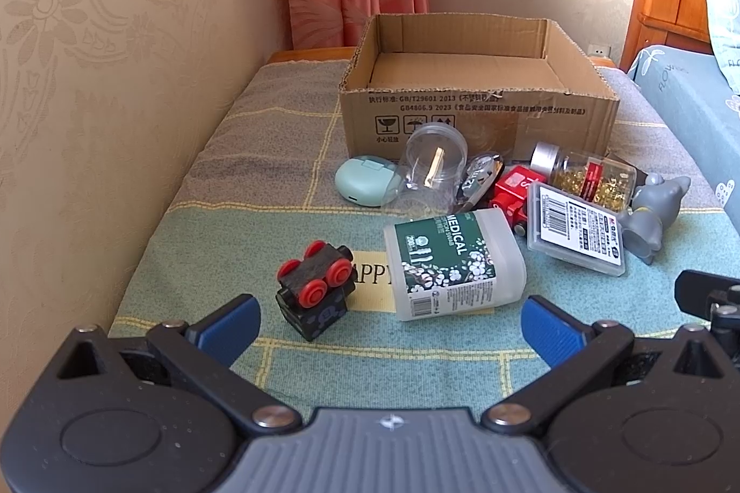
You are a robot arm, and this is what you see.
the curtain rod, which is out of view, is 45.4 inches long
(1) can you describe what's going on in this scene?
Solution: a black gripper with blue pads is facing a surface covered with a green and grey cloth with yellow lines. a bunch of small items sit on it, including a container with a green label, a grey animal figure and a dark toy with red wheels. an open cardboard box stands behind them.
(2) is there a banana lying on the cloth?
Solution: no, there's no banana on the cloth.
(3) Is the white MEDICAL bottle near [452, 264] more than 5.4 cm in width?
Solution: yes
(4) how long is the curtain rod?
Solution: 45.4 inches
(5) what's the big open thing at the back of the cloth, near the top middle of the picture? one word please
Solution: box
